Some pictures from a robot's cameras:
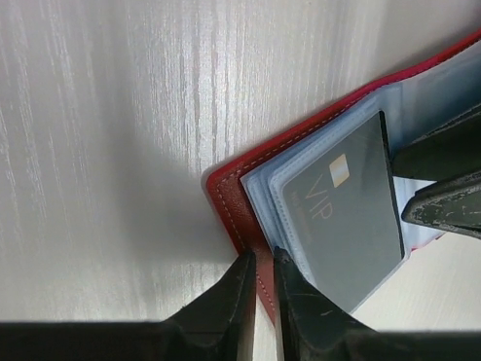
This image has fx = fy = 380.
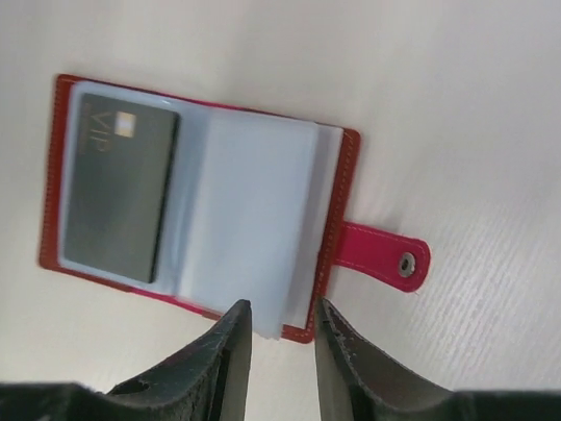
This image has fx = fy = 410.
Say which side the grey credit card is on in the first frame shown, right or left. right
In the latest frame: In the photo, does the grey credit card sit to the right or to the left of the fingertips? left
